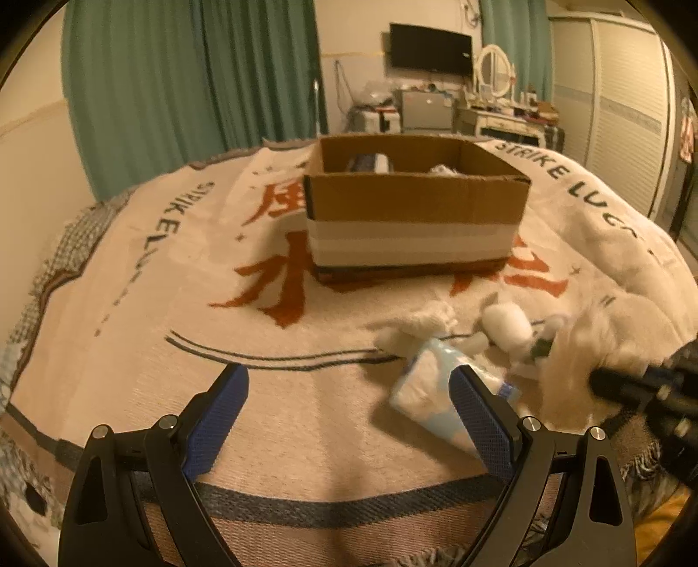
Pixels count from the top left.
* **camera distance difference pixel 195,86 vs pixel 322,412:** 110.9 cm
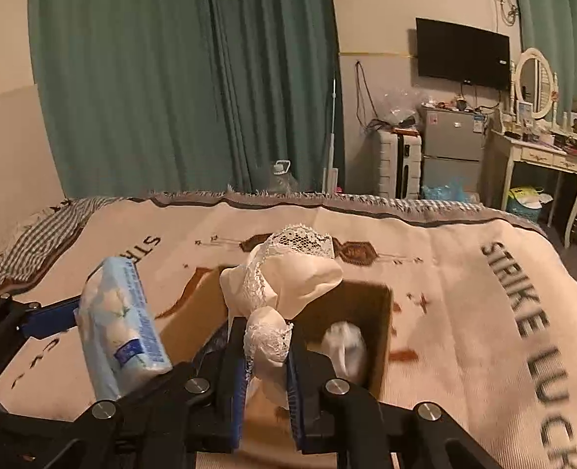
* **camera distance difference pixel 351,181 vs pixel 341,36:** 46.3 cm
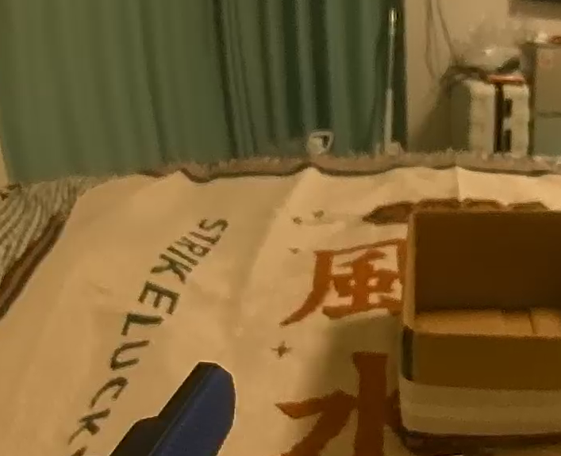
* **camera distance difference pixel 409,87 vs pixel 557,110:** 47.5 cm
